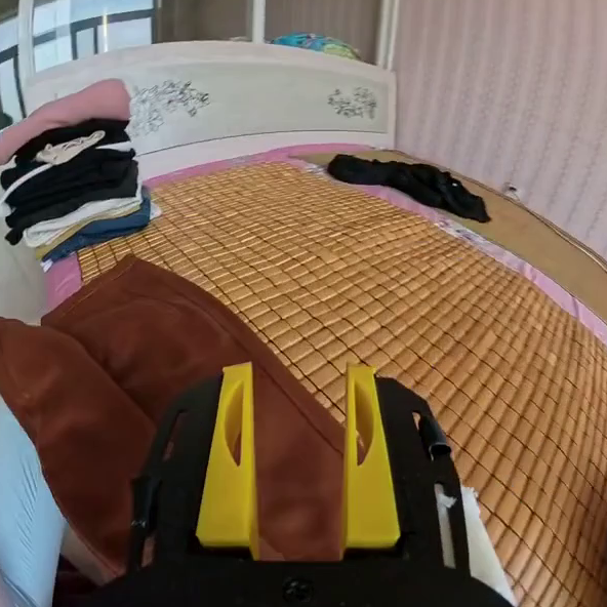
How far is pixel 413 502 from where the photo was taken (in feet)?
0.184

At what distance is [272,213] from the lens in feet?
2.450

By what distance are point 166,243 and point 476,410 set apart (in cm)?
66.8

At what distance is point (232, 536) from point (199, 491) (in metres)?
0.016

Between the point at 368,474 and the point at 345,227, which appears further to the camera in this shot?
the point at 345,227

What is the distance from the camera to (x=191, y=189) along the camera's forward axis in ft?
2.983

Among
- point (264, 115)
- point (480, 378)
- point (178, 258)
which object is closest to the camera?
point (480, 378)

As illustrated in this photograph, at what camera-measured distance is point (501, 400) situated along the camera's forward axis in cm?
34.3

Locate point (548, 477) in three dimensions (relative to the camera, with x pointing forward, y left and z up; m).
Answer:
(0.247, -0.326, -0.204)

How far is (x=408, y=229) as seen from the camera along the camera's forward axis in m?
0.758

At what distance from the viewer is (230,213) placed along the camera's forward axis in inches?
29.23

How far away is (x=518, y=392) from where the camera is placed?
35.6 centimetres

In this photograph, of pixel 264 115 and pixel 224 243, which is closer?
pixel 224 243

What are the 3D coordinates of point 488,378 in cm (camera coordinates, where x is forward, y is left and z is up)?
(37.3, -28.1, -10.1)

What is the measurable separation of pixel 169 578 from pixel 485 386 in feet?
1.460

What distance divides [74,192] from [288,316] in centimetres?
56.3

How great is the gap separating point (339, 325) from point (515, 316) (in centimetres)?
39.0

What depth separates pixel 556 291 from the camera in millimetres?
639

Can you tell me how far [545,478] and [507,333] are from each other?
27.8 centimetres

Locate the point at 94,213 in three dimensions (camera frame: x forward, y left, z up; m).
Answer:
(0.565, 0.476, 0.232)

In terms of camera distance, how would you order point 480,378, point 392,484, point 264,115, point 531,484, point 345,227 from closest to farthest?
1. point 392,484
2. point 531,484
3. point 480,378
4. point 345,227
5. point 264,115

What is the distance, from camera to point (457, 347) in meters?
0.419
